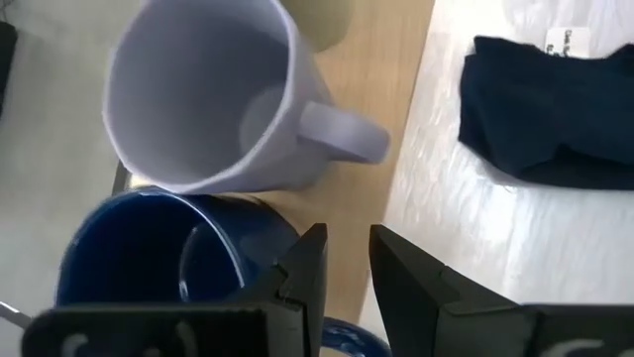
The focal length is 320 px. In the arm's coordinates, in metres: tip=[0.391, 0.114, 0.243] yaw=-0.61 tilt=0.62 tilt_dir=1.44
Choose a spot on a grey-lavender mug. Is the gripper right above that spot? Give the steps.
Grey-lavender mug: pixel (223, 90)
Where the gripper would land: (402, 243)
Offset right in the image ~ -0.070 m
Offset up in the image ~ 0.076 m
Image right, in the arm's axes = (cos(yaw), sin(yaw)) = (cos(-0.61), sin(-0.61)) = (0.820, -0.573)
Image up, in the arm's axes = (-sin(yaw), cos(yaw)) = (0.573, 0.820)
Move = offset right * image right + offset up * image up = -0.070 * (0.820, -0.573) + 0.076 * (0.573, 0.820) = (-0.014, 0.102) m
Target = tip + move = (0.391, 0.114) + (-0.014, 0.102) = (0.377, 0.216) m
Distance to move = sqrt((-0.014)**2 + 0.102**2) = 0.103 m
Lined up (within 0.02 m)? 0.103 >= 0.02, so no
